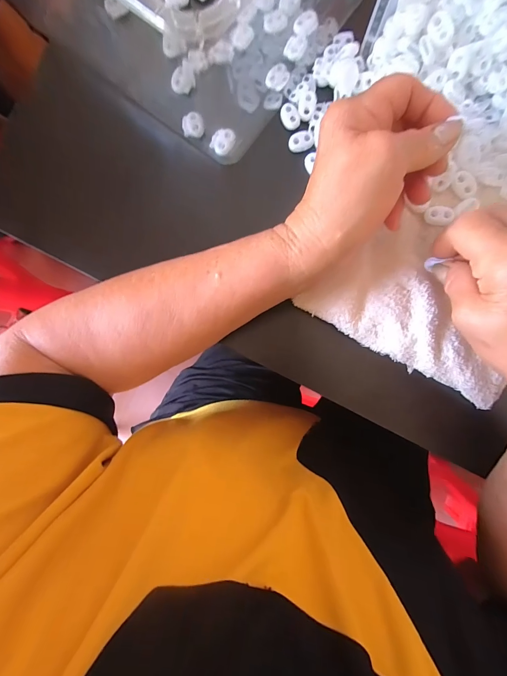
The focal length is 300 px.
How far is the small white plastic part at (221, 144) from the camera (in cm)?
27.4
